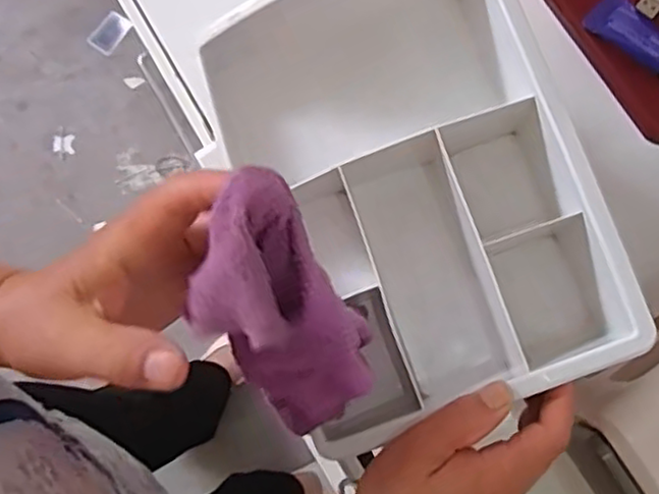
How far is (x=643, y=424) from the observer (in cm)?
39.3

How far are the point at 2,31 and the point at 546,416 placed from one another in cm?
153.5

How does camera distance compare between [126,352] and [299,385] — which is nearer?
[126,352]

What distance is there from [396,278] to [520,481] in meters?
0.144

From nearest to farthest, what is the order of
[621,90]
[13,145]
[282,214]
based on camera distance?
[282,214], [621,90], [13,145]

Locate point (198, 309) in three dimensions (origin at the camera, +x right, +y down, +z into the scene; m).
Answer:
(-0.052, 0.025, 0.297)

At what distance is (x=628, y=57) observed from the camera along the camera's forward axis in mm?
382

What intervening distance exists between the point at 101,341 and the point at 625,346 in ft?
0.826

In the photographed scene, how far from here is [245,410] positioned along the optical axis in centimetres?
131.0

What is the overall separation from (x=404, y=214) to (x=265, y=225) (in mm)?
174

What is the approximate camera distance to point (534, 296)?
432 millimetres

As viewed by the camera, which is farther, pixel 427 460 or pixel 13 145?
pixel 13 145

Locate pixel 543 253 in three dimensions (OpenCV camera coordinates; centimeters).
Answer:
(13.9, 0.4, 43.3)

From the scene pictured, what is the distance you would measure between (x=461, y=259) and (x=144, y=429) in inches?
38.73

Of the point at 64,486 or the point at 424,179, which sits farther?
the point at 424,179

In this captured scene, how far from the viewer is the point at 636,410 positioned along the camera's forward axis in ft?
1.302

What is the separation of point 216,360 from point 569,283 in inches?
38.17

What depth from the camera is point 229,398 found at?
1314 millimetres

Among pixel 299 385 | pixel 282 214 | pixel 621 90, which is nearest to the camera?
pixel 282 214

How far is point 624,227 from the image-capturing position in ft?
1.968

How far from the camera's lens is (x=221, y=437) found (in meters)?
1.289

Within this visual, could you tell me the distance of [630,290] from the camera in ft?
1.176

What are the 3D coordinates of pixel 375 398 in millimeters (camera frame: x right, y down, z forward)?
(30, 93, 433)
